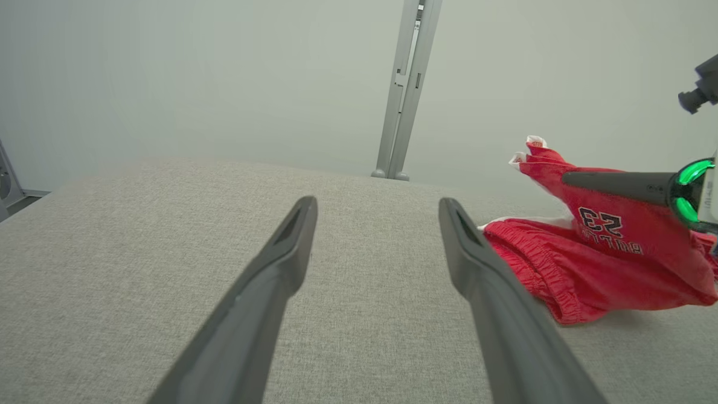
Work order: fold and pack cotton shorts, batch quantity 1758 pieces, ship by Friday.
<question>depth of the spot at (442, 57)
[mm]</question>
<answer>approx. 672 mm</answer>
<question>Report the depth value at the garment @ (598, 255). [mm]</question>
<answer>approx. 238 mm</answer>
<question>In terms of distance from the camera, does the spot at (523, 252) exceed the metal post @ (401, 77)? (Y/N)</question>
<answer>N</answer>
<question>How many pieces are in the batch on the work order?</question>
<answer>1758 pieces</answer>
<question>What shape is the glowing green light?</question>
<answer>A ring</answer>
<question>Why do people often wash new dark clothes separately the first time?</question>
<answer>The dye can run and stain lighter clothes.</answer>
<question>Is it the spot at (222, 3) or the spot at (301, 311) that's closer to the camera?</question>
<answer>the spot at (301, 311)</answer>
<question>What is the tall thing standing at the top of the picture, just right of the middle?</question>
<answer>It is a grey metal post.</answer>
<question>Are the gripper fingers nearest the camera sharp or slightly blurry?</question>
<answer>Slightly blurry</answer>
